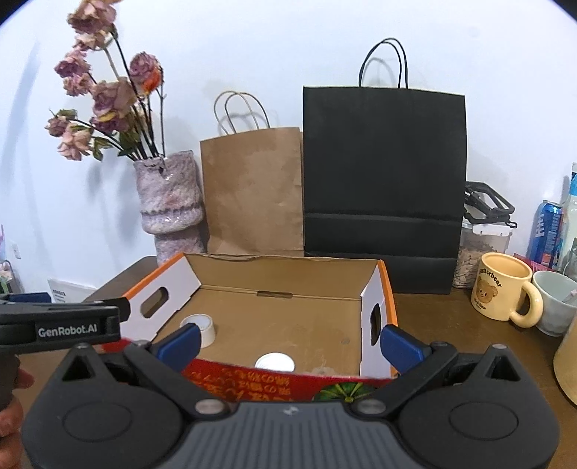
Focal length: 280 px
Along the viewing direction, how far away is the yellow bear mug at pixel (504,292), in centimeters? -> 30.1 centimeters.
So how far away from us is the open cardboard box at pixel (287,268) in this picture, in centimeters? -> Looks like 42.0 centimeters.
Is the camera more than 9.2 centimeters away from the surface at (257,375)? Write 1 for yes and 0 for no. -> 1
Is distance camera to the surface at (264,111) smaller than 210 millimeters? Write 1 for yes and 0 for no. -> 0
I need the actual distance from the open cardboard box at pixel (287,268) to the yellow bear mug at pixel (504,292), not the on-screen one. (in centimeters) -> It's about 33.6 centimeters.
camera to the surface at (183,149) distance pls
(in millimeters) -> 559 millimeters or so.
